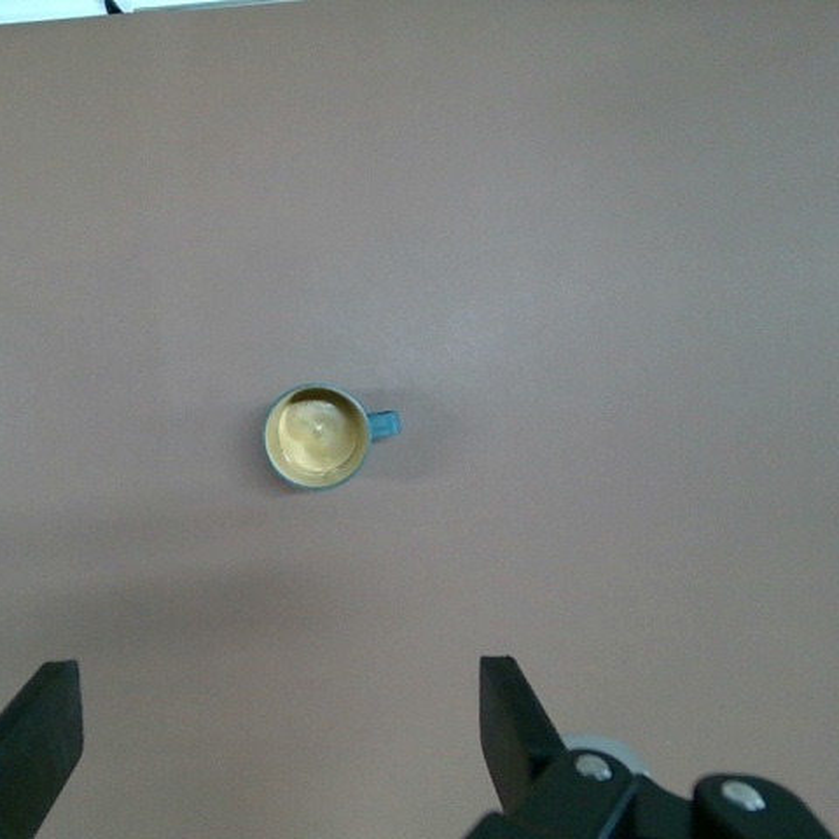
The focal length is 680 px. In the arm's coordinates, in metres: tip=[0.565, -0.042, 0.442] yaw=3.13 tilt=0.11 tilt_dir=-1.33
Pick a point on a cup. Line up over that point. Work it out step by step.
Cup: at (318, 436)
Going straight down, the gripper lands at: (322, 487)
Error right in the image ≈ -0.002 m
Error up in the image ≈ 0.043 m
Image right, in the arm's axes = (cos(yaw), sin(yaw)) = (cos(3.13), sin(3.13)) = (-1.000, 0.012)
Image up, in the arm's axes = (-sin(yaw), cos(yaw)) = (-0.012, -1.000)
Move = error right · image right + error up · image up = -0.002 · (-1.000, 0.012) + 0.043 · (-0.012, -1.000) = (0.001, -0.043) m
Goal = tip + move = (0.565, -0.042) + (0.001, -0.043) = (0.566, -0.085) m
Length of the move = √(0.001² + (-0.043)²) = 0.043 m
Lined up already (within 0.02 m)? 0.043 ≥ 0.02, so no
